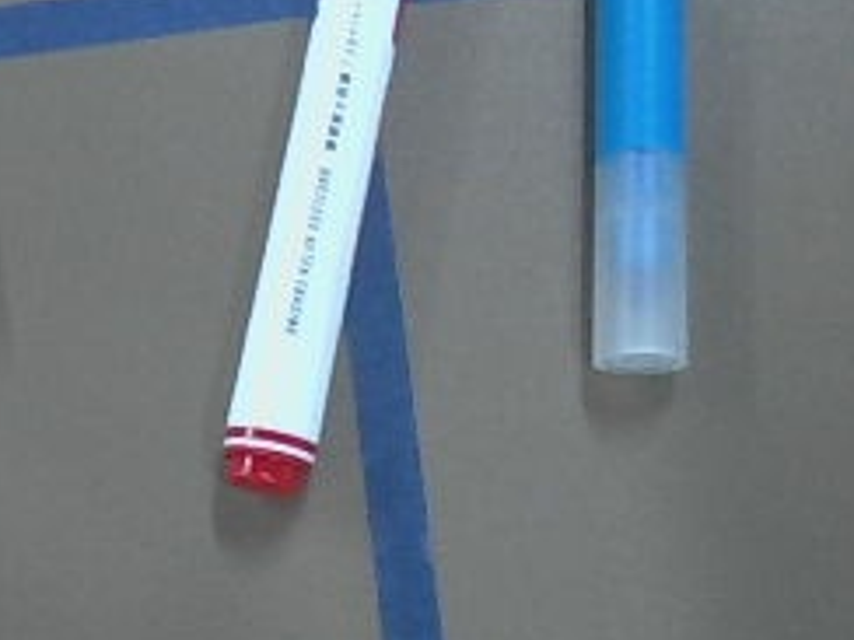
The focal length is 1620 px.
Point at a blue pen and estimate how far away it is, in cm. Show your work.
Location: (628, 57)
Opposite edges: (596, 10), (684, 10)
Span in pixels = 684 − 596 = 88 px
True span ≈ 1.5 cm
Depth = focal length × true span / span in pixels = 1620 × 1.5 / 88 = 27.6 cm
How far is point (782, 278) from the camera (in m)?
0.277
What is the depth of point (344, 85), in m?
0.272
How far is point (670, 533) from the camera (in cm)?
27.0
